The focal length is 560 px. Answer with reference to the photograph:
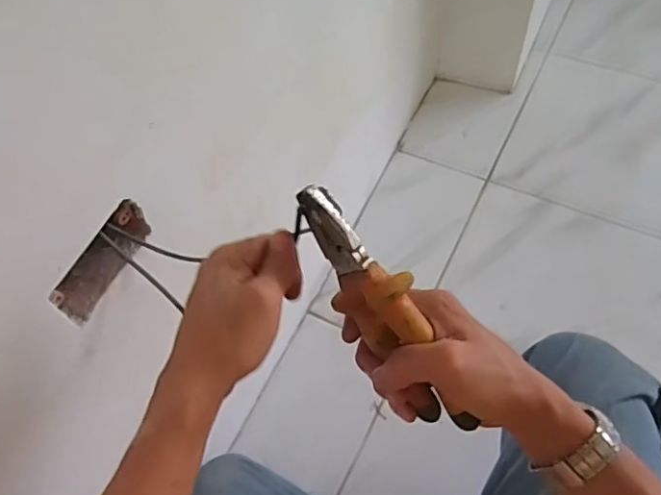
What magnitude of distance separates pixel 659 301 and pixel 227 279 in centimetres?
88.3

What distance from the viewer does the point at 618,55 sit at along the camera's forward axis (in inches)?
55.64

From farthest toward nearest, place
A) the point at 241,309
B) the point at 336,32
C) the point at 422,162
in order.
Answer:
the point at 422,162, the point at 336,32, the point at 241,309

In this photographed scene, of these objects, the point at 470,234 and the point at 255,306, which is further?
the point at 470,234

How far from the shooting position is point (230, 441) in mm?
870

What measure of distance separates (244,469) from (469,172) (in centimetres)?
71.4

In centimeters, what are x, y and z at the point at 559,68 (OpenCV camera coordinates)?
(51.3, -40.1, 125.8)

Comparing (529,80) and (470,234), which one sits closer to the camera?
(470,234)

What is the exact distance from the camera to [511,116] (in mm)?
1225

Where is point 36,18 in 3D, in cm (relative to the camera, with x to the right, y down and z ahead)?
(-29.5, -23.0, 55.8)

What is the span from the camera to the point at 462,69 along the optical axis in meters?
1.250

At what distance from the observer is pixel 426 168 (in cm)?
115.7

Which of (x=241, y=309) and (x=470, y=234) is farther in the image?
(x=470, y=234)

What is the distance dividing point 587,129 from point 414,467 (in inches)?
32.42

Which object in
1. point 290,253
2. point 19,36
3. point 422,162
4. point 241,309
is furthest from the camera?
point 422,162

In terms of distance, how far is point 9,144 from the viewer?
21.42 inches

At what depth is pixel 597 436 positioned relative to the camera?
1.156 feet

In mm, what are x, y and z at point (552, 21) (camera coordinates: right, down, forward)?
(570, -580, 1439)

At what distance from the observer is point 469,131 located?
1.206m

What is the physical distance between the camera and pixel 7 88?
541 millimetres

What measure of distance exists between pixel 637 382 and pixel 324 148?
489 millimetres

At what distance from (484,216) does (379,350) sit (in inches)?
28.38

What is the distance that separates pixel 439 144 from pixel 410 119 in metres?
0.095
